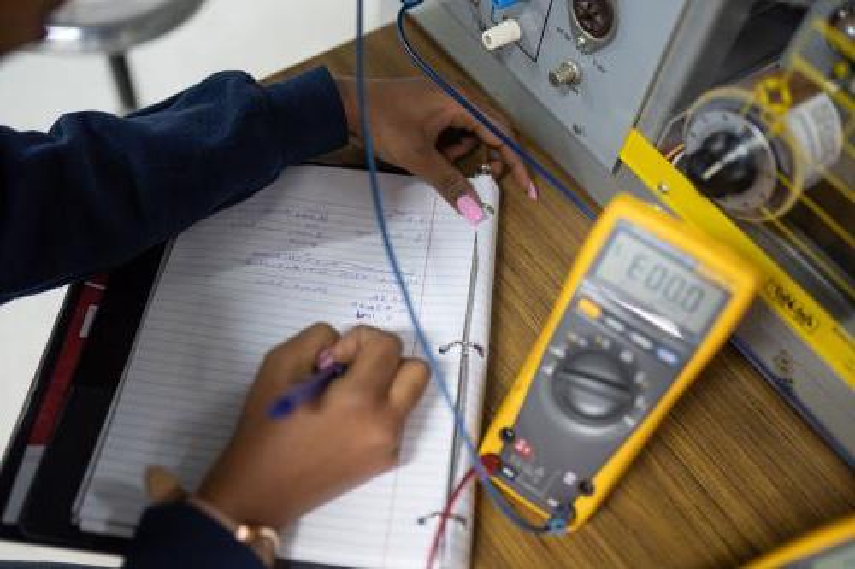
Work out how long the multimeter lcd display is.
67 mm.
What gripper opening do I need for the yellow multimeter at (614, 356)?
83 mm.
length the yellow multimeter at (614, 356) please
180 mm.
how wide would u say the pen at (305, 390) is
11 mm.
